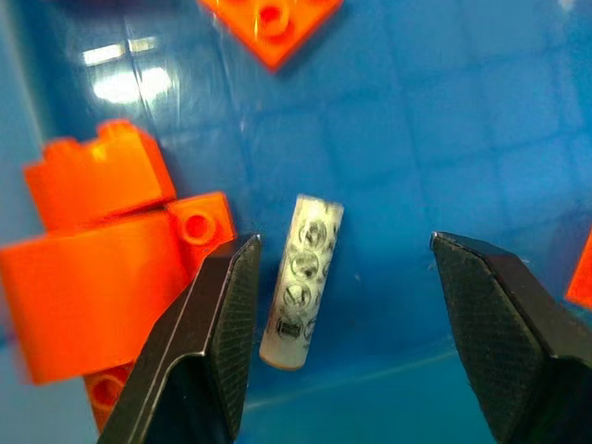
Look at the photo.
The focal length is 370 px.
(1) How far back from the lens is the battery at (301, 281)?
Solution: It's 10.9 centimeters away.
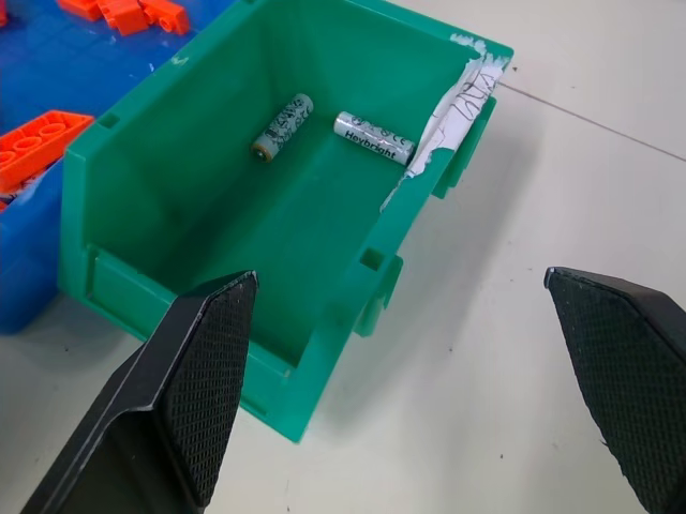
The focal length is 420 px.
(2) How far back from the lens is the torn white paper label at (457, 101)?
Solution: It's 19.6 centimeters away.
